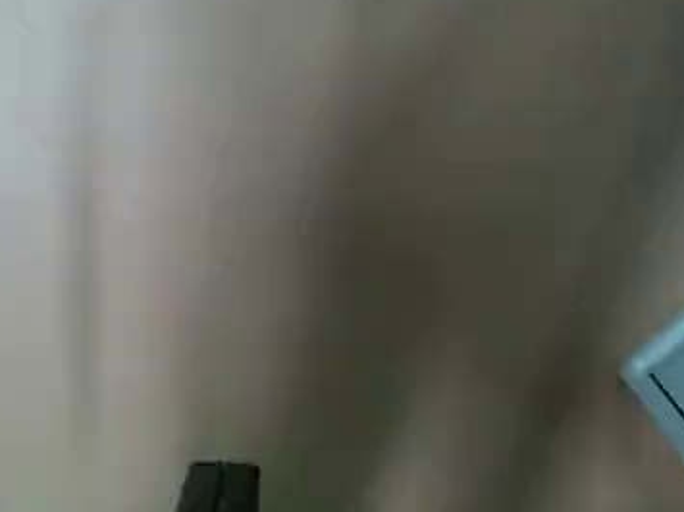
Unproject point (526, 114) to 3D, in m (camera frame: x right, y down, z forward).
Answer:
(0.111, -0.086, 0.467)

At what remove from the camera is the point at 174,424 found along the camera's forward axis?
553 mm

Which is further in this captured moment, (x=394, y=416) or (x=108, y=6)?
(x=394, y=416)

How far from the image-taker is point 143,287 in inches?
18.91

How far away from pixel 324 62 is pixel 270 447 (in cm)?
31.1

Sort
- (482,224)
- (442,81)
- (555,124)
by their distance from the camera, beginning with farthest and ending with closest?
(482,224), (555,124), (442,81)

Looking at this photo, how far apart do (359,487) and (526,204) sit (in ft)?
0.94

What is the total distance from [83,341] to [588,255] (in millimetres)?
354

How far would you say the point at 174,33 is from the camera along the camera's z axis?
0.39m

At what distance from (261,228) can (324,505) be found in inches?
11.26

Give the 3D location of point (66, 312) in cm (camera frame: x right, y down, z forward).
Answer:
(-18.2, 3.8, 47.9)

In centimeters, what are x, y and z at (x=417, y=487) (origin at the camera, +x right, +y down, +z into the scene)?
(6.3, 19.9, 64.9)

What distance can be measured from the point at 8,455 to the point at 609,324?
463 mm

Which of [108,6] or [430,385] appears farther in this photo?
[430,385]

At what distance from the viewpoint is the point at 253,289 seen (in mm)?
498

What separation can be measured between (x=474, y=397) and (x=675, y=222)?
0.634ft

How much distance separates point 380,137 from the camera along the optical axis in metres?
0.46

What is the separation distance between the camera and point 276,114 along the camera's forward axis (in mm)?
432

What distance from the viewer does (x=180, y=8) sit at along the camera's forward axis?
0.39 metres

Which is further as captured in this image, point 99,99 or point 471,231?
point 471,231

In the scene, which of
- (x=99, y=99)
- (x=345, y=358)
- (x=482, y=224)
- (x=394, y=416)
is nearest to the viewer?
(x=99, y=99)

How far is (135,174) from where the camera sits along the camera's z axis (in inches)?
17.12

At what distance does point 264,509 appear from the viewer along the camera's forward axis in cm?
62.7
